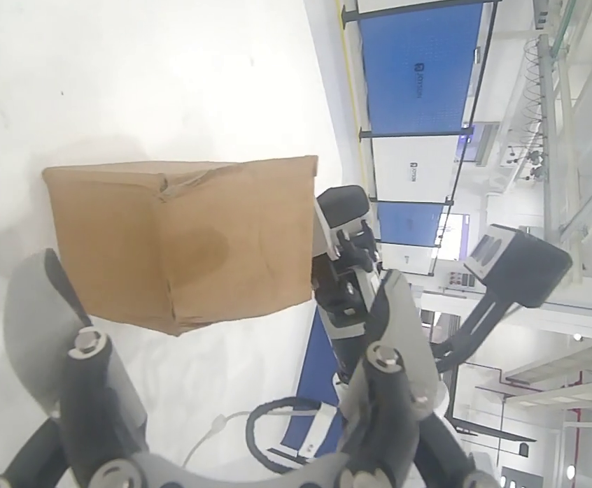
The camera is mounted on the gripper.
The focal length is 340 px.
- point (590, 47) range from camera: 495.5 centimetres
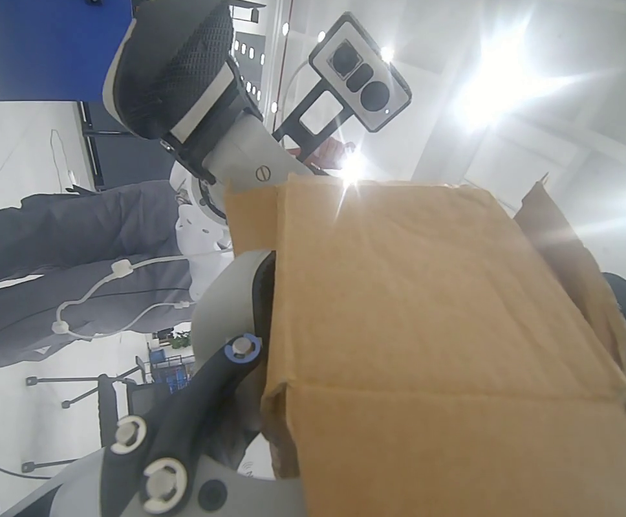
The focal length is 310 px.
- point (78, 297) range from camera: 64.4 centimetres
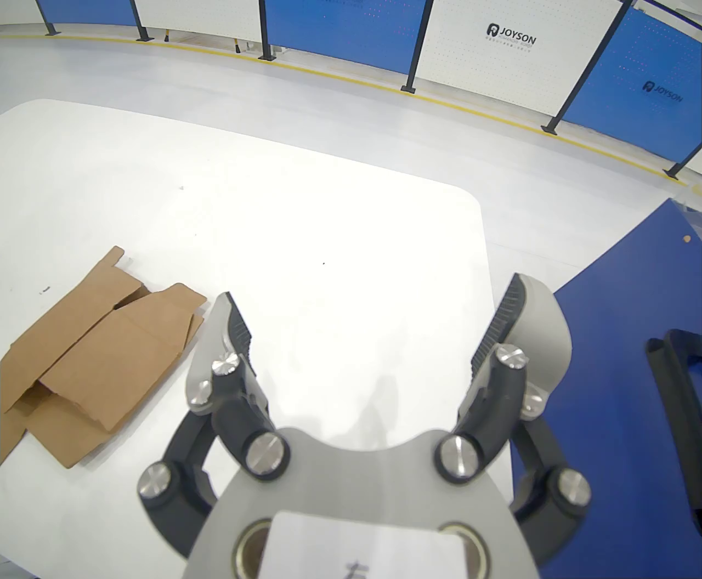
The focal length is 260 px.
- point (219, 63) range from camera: 252.5 centimetres
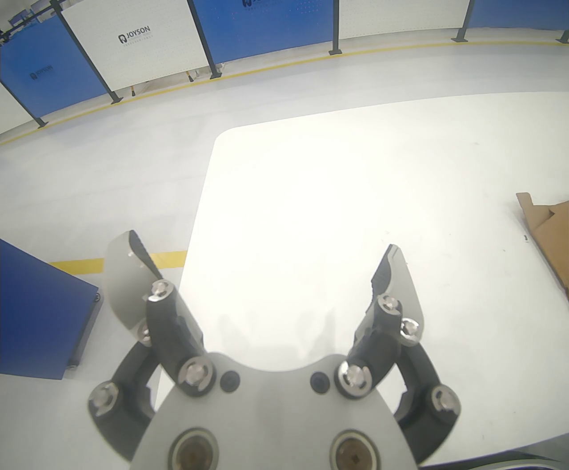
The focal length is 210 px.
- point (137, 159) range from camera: 188.7 centimetres
